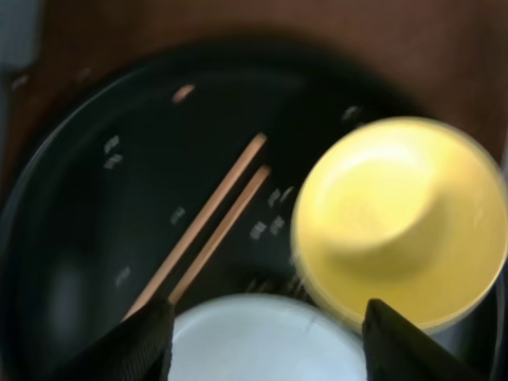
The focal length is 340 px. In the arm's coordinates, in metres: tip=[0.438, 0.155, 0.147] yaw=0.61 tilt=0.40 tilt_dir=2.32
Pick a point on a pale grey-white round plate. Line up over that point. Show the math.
Pale grey-white round plate: pixel (258, 338)
Going straight down, the gripper lands at: (279, 232)
Offset right in the picture ≈ -0.014 m
Offset up in the picture ≈ -0.077 m
Picture right, in the arm's axes = (cos(yaw), sin(yaw)) = (cos(0.61), sin(0.61)) = (0.820, 0.573)
Picture up, in the arm's axes = (-sin(yaw), cos(yaw)) = (-0.573, 0.820)
Move = offset right · picture right + offset up · picture up = -0.014 · (0.820, 0.573) + (-0.077) · (-0.573, 0.820) = (0.033, -0.071) m
Goal = tip + move = (0.438, 0.155) + (0.033, -0.071) = (0.471, 0.084) m
Distance to move = √(0.033² + (-0.071)²) = 0.078 m
Lined up already (within 0.02 m)? 0.078 ≥ 0.02, so no
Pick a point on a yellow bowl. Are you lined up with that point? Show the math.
Yellow bowl: pixel (403, 215)
Going straight down, the gripper lands at: (279, 232)
Offset right in the picture ≈ 0.082 m
Offset up in the picture ≈ 0.014 m
Picture right, in the arm's axes = (cos(yaw), sin(yaw)) = (cos(0.61), sin(0.61)) = (0.820, 0.573)
Picture up, in the arm's axes = (-sin(yaw), cos(yaw)) = (-0.573, 0.820)
Move = offset right · picture right + offset up · picture up = 0.082 · (0.820, 0.573) + 0.014 · (-0.573, 0.820) = (0.059, 0.058) m
Goal = tip + move = (0.438, 0.155) + (0.059, 0.058) = (0.497, 0.213) m
Distance to move = √(0.059² + 0.058²) = 0.083 m
Lined up (within 0.02 m)? 0.083 ≥ 0.02, so no
